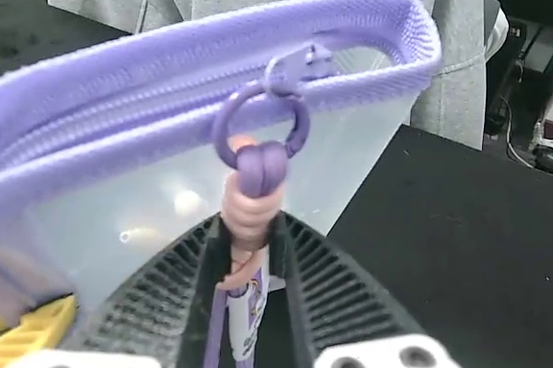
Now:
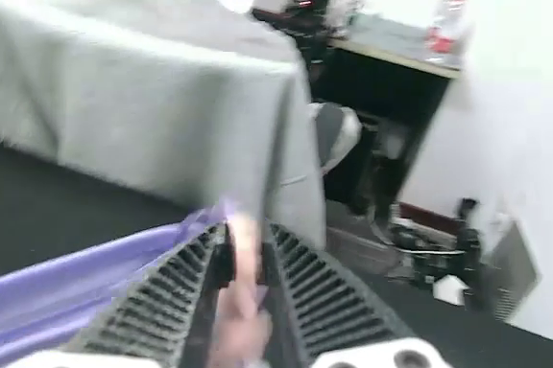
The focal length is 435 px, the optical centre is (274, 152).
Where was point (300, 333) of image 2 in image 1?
on the gripper
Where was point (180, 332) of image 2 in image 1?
on the gripper
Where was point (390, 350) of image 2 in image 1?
on the gripper
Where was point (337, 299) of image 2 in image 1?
on the gripper
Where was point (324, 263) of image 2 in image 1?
on the gripper
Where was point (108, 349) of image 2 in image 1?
on the gripper
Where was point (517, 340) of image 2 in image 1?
out of view
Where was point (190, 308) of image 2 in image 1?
on the gripper
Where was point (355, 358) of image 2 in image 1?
on the gripper
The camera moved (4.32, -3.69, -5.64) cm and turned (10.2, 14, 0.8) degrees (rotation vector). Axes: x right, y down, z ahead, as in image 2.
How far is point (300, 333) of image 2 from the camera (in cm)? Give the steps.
Same point in image 1: it moves with the camera, so can't triangulate
Depth by eye ≈ 8.9 cm
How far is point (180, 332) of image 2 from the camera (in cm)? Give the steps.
Same point in image 1: it moves with the camera, so can't triangulate
Depth by eye ≈ 8.8 cm
